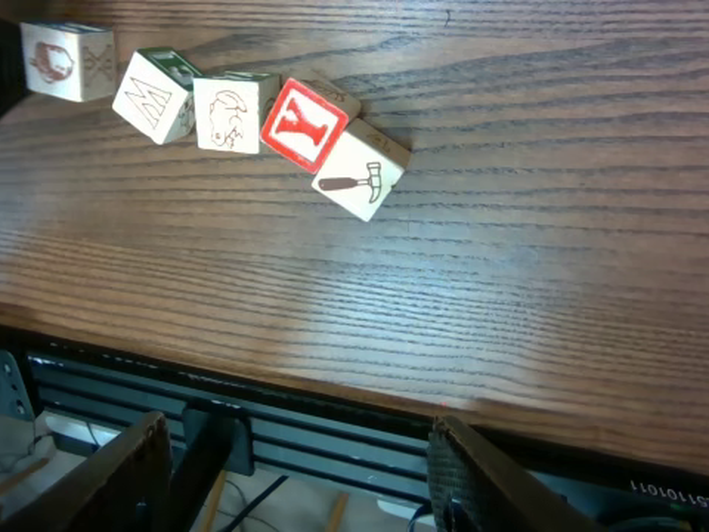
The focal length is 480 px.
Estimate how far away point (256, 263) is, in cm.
27.4
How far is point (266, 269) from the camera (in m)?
0.27
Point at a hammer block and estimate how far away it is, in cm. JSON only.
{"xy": [358, 176], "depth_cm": 20.2}
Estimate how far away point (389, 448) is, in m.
0.28
